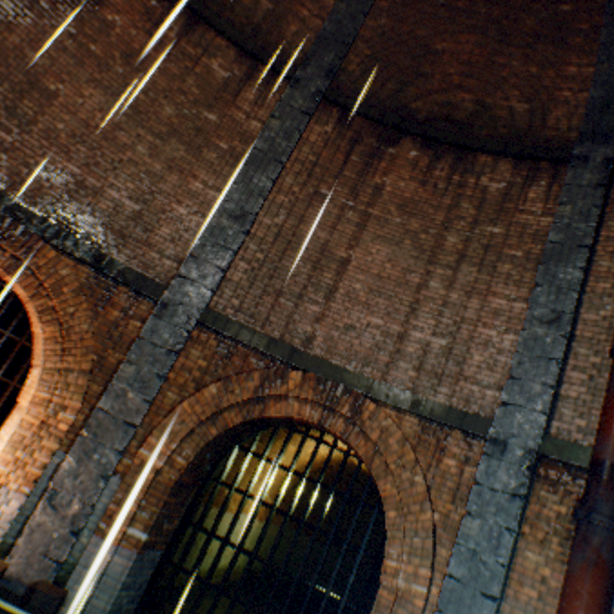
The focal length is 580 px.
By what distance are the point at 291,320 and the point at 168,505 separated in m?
3.30

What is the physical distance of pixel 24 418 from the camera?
8837 mm

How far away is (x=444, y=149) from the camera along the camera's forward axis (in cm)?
1067

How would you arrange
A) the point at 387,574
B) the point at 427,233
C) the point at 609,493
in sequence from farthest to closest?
the point at 427,233, the point at 387,574, the point at 609,493

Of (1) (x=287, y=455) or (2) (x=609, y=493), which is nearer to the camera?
(2) (x=609, y=493)

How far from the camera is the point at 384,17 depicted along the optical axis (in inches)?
449

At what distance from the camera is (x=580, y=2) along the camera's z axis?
10364 mm

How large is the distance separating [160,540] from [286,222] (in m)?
5.37

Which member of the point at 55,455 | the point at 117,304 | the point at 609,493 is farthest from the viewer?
the point at 117,304

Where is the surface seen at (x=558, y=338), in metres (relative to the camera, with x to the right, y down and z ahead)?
(3.60, 0.42, 8.23)

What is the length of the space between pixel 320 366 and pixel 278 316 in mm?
1108

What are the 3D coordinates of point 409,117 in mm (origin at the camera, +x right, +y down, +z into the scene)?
(2039, -3768, 11013)

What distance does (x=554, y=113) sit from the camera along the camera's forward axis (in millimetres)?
10221

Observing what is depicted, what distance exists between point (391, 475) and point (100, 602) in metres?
4.30

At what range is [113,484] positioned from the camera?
29.3 feet

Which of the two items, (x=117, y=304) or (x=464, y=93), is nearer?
(x=117, y=304)

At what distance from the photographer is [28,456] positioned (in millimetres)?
8646

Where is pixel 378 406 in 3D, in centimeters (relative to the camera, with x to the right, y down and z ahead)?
(112, 146, 908)

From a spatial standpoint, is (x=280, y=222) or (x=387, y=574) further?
(x=280, y=222)

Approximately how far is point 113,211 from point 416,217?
518cm

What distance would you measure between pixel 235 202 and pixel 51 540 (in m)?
5.61

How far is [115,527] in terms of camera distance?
8.69 m

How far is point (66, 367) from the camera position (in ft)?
29.3
